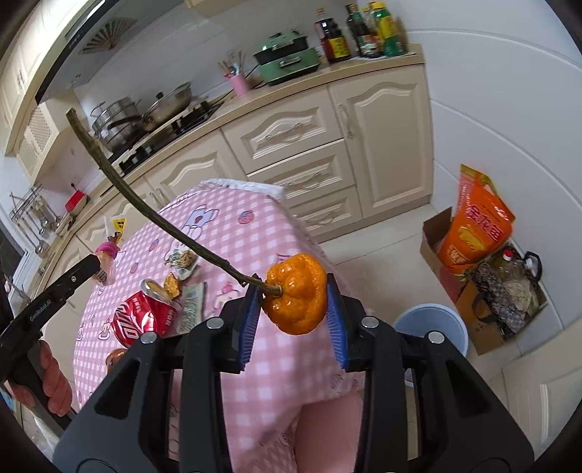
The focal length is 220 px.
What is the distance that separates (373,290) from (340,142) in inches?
25.06

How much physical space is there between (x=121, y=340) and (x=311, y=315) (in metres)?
0.257

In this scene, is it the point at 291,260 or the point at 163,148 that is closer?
the point at 291,260

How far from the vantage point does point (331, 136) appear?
0.794m

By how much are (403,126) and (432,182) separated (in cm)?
37.9

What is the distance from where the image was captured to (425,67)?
1.960 feet

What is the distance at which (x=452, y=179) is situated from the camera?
780 millimetres

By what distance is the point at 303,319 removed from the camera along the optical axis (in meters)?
0.109

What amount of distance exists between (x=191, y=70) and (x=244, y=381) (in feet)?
4.600

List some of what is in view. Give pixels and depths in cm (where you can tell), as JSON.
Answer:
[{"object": "long brown stem", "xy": [143, 206]}, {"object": "cardboard box", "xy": [433, 257], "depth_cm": 74.2}, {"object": "orange bag", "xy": [477, 229], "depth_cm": 58.9}, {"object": "small orange pumpkin-shaped fruit", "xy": [297, 297], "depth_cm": 11.1}, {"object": "crushed red can", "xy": [144, 317], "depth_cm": 22.4}, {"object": "light blue bin", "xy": [431, 328]}]

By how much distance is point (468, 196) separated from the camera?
2.011ft

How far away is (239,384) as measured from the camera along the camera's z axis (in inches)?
6.36

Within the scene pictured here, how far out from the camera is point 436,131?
29.78 inches

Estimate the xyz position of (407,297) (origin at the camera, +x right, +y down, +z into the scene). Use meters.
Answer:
(0.483, 0.307, 0.818)

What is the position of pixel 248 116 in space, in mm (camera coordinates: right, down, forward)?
(-154, -376, 713)

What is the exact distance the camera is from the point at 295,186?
0.927m

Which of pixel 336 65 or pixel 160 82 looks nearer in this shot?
pixel 336 65

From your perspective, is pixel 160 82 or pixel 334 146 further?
pixel 160 82
